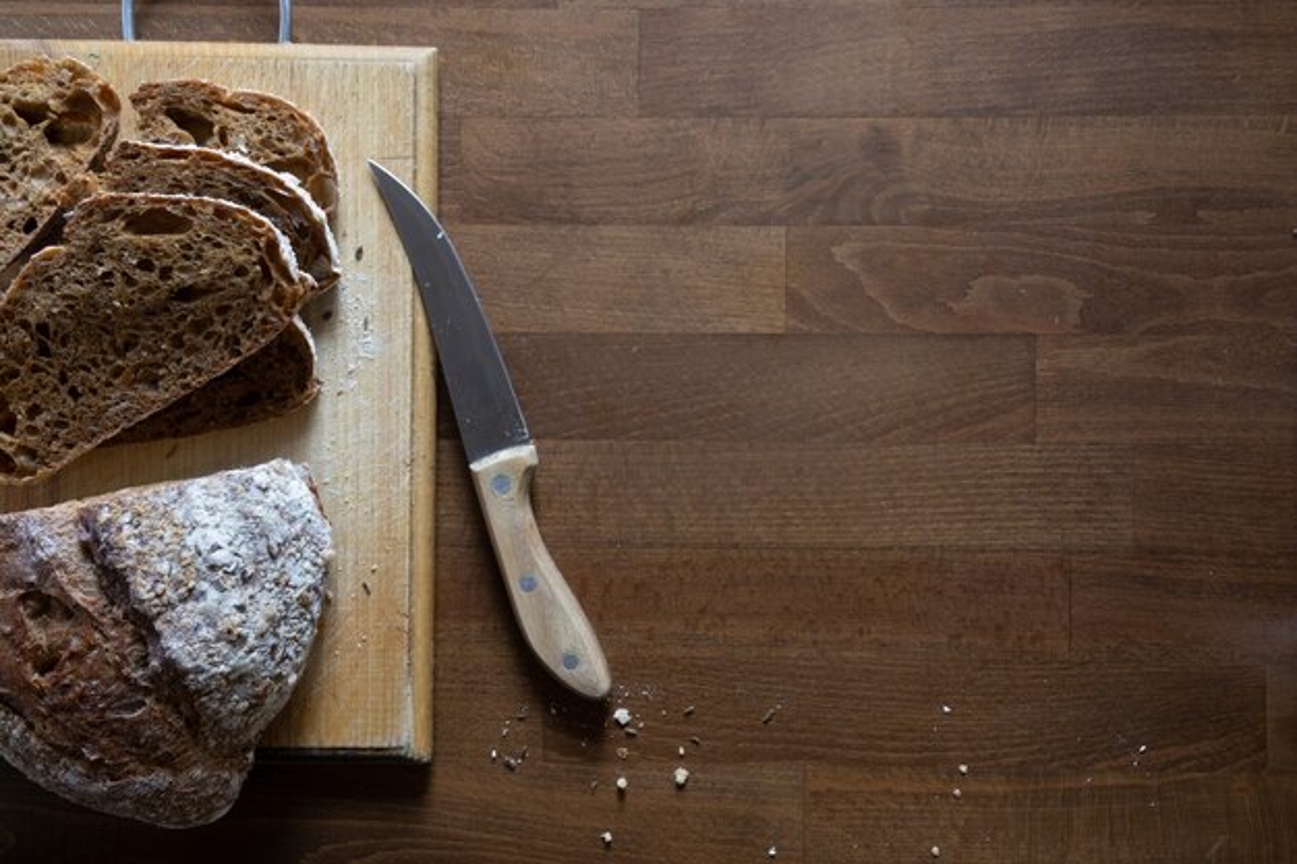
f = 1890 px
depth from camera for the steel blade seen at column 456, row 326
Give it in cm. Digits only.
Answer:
77.0
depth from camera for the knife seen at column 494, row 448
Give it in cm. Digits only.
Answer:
77.1
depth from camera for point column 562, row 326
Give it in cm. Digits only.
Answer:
78.4
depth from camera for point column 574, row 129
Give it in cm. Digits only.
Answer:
78.6
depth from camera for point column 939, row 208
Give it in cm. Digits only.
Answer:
79.0
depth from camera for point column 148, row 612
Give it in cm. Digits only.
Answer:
69.8
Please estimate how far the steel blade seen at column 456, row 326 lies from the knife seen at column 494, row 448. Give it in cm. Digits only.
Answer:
5.2
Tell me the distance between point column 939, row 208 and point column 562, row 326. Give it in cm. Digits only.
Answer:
16.6
